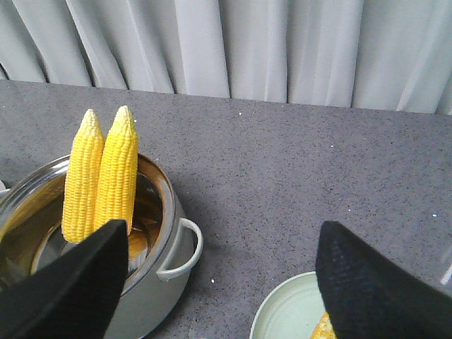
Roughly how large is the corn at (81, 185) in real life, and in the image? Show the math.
True size ≈ 17.6 cm
Edges: (74, 242), (91, 109)
Apparent size = √((91 − 74)² + (242 − 109)²) = 134 px
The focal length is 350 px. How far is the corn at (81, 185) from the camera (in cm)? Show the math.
Distance from the camera = focal length × true size ÷ apparent size = 350 × 17.6 ÷ 134 = 46.0 cm
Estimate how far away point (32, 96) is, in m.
0.824
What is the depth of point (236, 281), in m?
0.475
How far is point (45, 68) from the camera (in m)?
0.846
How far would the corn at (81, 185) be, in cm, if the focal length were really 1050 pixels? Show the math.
Distance from the camera = focal length × true size ÷ apparent size = 1050 × 17.6 ÷ 134 = 137.9 cm
